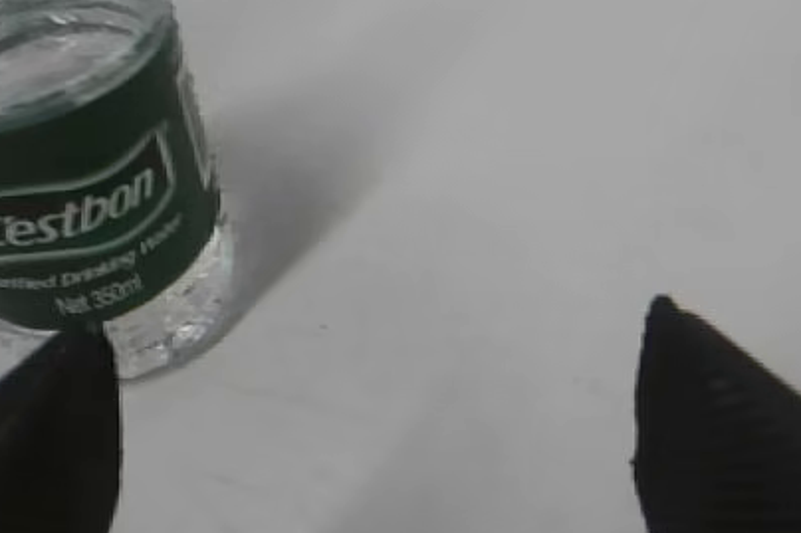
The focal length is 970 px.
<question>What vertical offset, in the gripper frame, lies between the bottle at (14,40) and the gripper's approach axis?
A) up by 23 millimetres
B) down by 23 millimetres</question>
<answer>A</answer>
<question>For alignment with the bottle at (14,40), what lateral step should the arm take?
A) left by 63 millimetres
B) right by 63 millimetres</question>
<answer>A</answer>
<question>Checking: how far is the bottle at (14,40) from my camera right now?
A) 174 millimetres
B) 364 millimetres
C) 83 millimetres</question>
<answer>A</answer>
